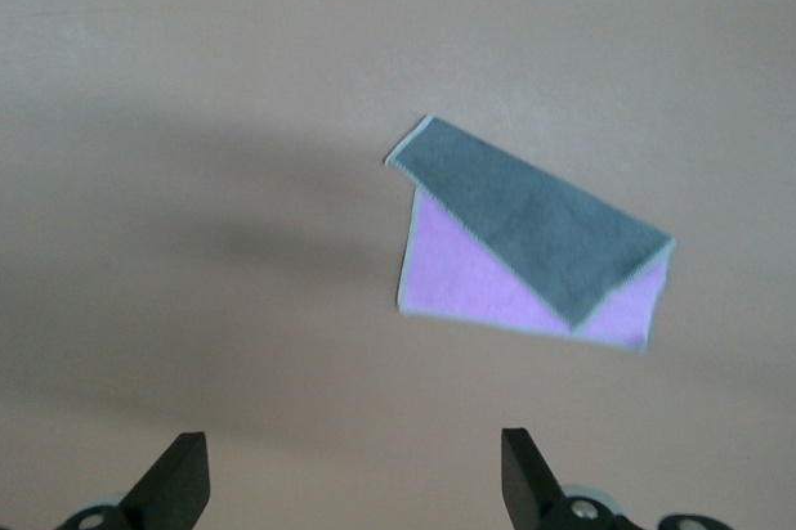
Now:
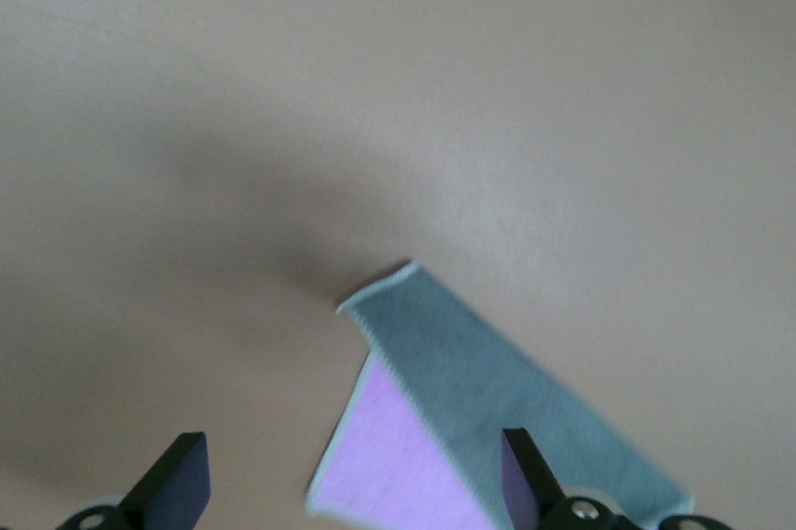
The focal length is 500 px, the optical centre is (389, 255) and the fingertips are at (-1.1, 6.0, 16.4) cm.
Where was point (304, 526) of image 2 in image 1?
[402, 327]
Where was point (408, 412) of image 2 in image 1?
[453, 225]
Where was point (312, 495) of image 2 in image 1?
[401, 302]
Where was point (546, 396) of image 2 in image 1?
[549, 188]
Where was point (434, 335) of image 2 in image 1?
[457, 164]
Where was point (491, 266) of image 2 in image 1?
[485, 103]
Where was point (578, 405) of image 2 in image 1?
[574, 189]
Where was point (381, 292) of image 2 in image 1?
[412, 141]
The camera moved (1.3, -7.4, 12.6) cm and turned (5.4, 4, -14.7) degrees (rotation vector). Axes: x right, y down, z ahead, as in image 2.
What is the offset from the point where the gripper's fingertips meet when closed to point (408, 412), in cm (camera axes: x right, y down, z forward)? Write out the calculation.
In image 1: (453, 225)
Lens distortion: small
Without the rotation = (453, 225) rotated by (-5.4, -4, 14.7) degrees = (418, 284)
Disparity in y = 284 - 412 = -128 px
Pixels from centre = 284 - 255 = 29 px
Depth = (focal length × move down - pixels from centre × move ahead) / disparity = (500 × (-7.4) - 29 × 12.6) / (-128) = (-3700 - 365.4) / (-128) = -4065.4 / (-128) = 31.8 cm
Right of the camera = (x - centre x) × depth / focal length = (408 - 389) × 31.8 / 500 = 1.2 cm
Down from the camera = (y - centre y) × depth / focal length = (412 - 255) × 31.8 / 500 = 10.0 cm
Offset = (right, down, depth) - fingertips = (1.2, 10.0, 31.8) - (-1.1, 6.0, 16.4) = (2.3, 4.0, 15.4) cm
Is that point where the fingertips would close? no
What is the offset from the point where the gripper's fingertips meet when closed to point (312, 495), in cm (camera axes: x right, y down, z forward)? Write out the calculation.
In image 1: (401, 302)
Lens distortion: small
Without the rotation = (401, 302) rotated by (-5.4, -4, 14.7) degrees = (348, 347)
Disparity in y = 347 - 495 = -148 px
Pixels from centre = 347 - 255 = 92 px
Depth = (focal length × move down - pixels from centre × move ahead) / disparity = (500 × (-7.4) - 92 × 12.6) / (-148) = (-3700 - 1159.2) / (-148) = -4859.2 / (-148) = 32.8 cm
Right of the camera ≈ -5.1 cm
Down from the camera ≈ 15.9 cm
Offset = (right, down, depth) - fingertips = (-5.1, 15.9, 32.8) - (-1.1, 6.0, 16.4) = (-4.0, 9.9, 16.4) cm
Is that point where the fingertips would close? no
